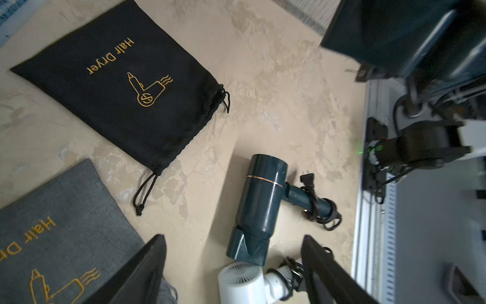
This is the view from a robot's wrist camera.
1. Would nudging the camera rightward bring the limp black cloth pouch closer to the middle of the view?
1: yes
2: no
2: no
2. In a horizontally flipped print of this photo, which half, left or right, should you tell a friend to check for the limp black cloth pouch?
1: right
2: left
1: right
